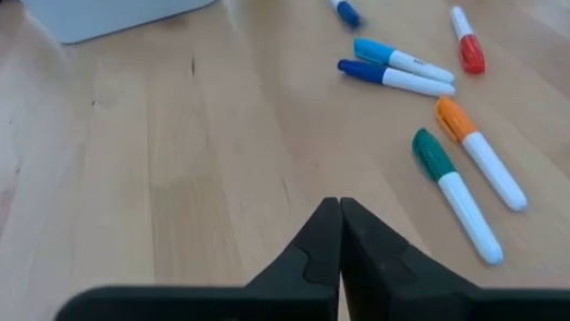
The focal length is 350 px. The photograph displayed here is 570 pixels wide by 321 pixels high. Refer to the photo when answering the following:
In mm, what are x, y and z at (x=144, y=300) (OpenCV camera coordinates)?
(-13, 13, 35)

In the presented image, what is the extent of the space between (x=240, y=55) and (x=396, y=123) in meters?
0.160

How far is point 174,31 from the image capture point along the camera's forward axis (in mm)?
369

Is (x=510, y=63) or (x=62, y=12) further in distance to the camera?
(x=62, y=12)

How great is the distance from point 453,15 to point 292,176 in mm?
206

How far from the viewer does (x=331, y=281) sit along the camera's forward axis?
0.197ft

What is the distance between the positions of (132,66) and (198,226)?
0.201 m

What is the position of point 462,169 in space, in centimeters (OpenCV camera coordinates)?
(10.7, 0.6, 20.6)

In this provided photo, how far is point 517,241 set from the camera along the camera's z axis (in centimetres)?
17.3

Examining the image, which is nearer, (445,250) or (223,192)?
(445,250)

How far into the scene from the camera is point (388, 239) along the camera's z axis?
2.96 inches

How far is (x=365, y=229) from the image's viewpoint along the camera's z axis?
81 millimetres

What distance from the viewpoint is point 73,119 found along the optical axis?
302mm

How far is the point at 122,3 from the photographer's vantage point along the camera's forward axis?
36.6 cm

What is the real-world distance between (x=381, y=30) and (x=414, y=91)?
8.9cm

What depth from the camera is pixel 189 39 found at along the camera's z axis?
13.92 inches

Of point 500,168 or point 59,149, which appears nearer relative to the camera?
point 500,168

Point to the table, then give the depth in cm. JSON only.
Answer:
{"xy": [326, 165], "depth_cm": 22.5}
